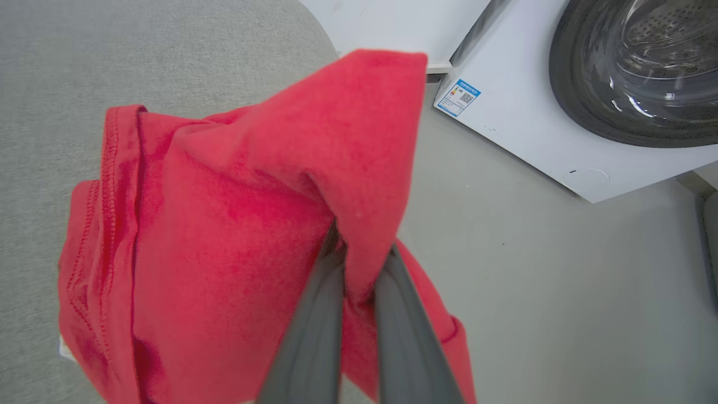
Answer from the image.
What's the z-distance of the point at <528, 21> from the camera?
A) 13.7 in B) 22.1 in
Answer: B) 22.1 in
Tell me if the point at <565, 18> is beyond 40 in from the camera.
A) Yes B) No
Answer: B) No
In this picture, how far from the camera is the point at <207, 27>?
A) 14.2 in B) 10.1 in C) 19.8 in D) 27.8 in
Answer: B) 10.1 in
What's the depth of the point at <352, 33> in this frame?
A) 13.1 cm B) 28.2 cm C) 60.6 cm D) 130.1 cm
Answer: C) 60.6 cm
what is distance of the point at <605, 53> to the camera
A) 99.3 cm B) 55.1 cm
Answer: B) 55.1 cm
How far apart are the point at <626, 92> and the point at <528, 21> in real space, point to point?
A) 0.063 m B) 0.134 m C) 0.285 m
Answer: C) 0.285 m
